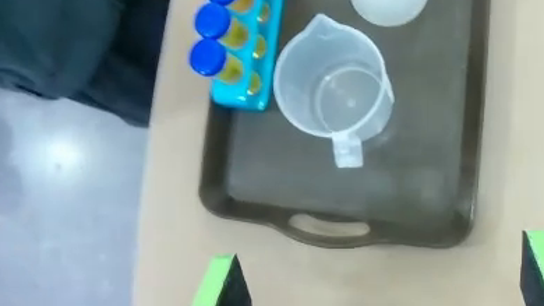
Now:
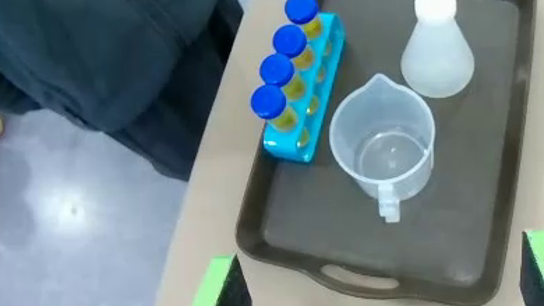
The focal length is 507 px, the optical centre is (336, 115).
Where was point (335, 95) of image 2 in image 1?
[283, 33]
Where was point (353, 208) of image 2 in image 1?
[314, 152]
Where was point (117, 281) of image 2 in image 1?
[111, 229]
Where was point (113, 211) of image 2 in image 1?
[96, 159]
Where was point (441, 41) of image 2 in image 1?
out of view
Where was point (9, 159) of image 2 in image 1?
out of view
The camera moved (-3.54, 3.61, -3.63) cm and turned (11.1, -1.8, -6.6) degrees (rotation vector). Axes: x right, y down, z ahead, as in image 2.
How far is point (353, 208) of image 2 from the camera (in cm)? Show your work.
Same point in image 1: (314, 152)
Lens distortion: small
Corrected for the turn = (314, 152) rotated by (-11.1, 1.8, 6.6) degrees = (319, 251)
Parallax in y = 251 - 208 = 43 px
Pixels from centre = 251 - 115 = 136 px
Depth = (focal length * move down - pixels from centre * move ahead) / parallax = (507 * 3.61 - 136 * (-3.63)) / 43 = (1830.27 - (-493.68)) / 43 = 2323.95 / 43 = 54.0 cm
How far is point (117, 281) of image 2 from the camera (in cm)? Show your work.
Same point in image 1: (111, 229)
Lens distortion: too large to triangulate
Depth by eye ≈ 153.9 cm
